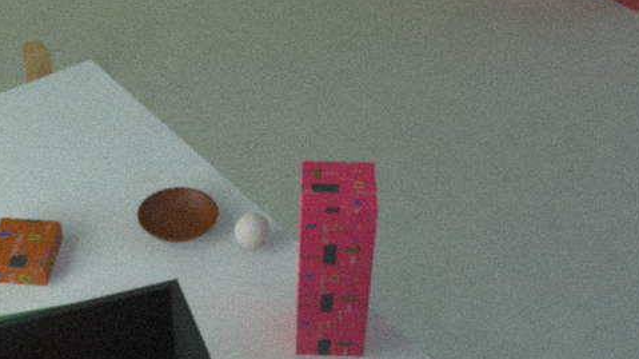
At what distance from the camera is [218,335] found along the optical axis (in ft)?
3.862

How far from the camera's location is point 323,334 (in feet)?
3.743

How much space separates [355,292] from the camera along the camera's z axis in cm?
110.4

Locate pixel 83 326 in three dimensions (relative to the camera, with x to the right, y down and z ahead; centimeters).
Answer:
(-19.8, 12.3, 91.0)

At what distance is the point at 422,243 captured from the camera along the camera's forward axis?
245.7 cm

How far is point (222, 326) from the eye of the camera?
1.188 m

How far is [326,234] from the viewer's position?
105.4cm

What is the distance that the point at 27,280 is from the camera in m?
1.219

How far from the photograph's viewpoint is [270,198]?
255.7 centimetres

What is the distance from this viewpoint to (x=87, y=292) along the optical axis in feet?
3.996
